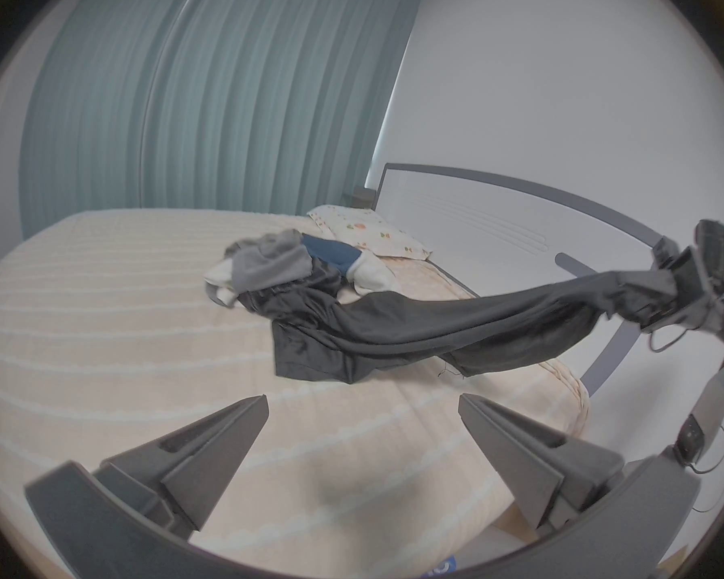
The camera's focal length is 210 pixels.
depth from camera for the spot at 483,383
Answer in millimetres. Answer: 352 millimeters
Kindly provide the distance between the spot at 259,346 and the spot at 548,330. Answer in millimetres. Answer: 401 millimeters
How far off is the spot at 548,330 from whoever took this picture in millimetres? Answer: 183 millimeters
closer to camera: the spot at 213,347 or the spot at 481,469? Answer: the spot at 481,469
